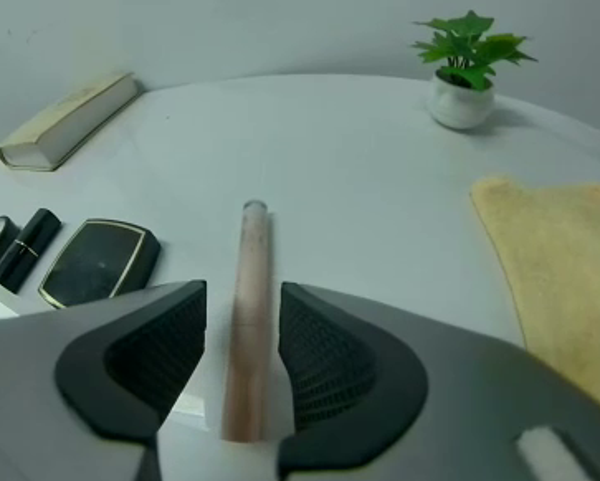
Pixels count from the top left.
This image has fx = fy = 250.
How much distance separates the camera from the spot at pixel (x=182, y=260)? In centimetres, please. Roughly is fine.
around 15cm
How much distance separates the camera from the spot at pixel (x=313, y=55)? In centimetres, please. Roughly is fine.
around 30cm
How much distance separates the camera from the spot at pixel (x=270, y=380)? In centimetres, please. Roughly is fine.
around 11cm
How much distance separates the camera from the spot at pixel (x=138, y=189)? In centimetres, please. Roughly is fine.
around 19cm
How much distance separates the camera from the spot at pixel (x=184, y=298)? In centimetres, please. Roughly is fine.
around 9cm
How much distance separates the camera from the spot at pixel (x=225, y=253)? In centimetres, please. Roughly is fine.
around 15cm
